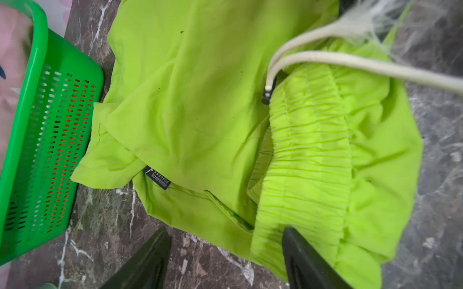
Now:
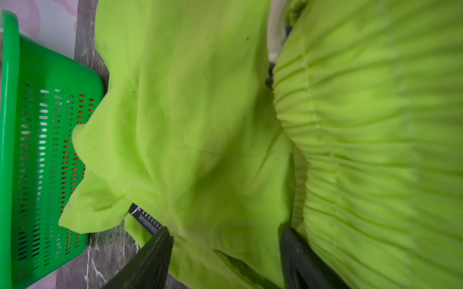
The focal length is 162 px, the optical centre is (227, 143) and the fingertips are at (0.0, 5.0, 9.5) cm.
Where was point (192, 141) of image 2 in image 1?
[200, 126]
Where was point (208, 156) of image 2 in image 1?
[209, 137]
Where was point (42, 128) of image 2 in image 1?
[48, 105]
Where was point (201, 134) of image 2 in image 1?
[207, 123]
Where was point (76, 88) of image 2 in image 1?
[83, 74]
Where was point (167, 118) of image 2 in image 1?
[185, 109]
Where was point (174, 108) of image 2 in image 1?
[191, 104]
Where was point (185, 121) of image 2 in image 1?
[197, 113]
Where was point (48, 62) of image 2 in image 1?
[63, 50]
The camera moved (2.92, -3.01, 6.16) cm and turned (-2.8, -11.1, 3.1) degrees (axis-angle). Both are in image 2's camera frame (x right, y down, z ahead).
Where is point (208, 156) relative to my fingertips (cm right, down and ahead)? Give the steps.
Match in image 1: (209, 137)
Lens distortion: small, but non-square pixels can throw off triangulation
Depth by eye: about 10.5 cm
Right of the camera = (x - centre x) * depth / focal length = (208 - 227) * 10.5 / 162 = -1.2 cm
Down from the camera = (y - centre y) * depth / focal length = (156 - 143) * 10.5 / 162 = 0.8 cm
From the fingertips = (right, down, depth) - fingertips = (-1.2, 0.8, 10.5) - (0.0, 5.0, 9.5) = (-1.2, -4.2, 1.0) cm
Between the fingers? no
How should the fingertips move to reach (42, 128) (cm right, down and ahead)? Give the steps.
Match in image 1: (48, 105)
Lens distortion: small
Corrected for the turn = (48, 105) rotated by (2.8, 11.1, -3.1) degrees = (103, 111)
Disparity in x = 103 - 42 = 61 px
Pixels from centre = 103 - 227 = -124 px
Depth = (focal length * move right - pixels from centre * move ahead) / disparity = (162 * 2.92 - (-124) * 6.16) / 61 = (473.04 - (-763.84)) / 61 = 1236.88 / 61 = 20.3 cm
Right of the camera = (x - centre x) * depth / focal length = (42 - 227) * 20.3 / 162 = -23.2 cm
Down from the camera = (y - centre y) * depth / focal length = (128 - 143) * 20.3 / 162 = -1.9 cm
From the fingertips = (right, down, depth) - fingertips = (-23.2, -1.9, 20.3) - (0.0, 5.0, 9.5) = (-23.2, -6.9, 10.8) cm
Between the fingers? no
